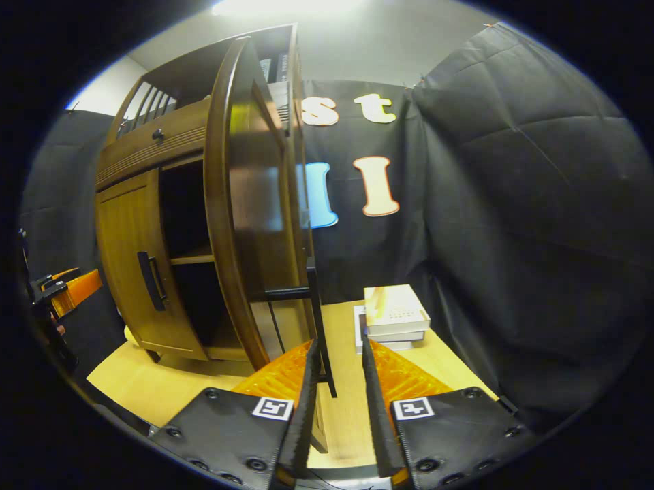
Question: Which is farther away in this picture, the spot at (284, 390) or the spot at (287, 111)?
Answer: spot at (287, 111)

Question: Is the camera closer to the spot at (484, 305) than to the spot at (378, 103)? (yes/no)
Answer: Yes

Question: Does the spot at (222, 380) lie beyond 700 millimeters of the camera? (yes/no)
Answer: No

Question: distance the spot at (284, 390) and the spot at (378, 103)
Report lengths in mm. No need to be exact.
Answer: 1544

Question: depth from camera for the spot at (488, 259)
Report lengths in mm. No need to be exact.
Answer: 688

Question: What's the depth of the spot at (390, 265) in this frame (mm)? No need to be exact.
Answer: 1129

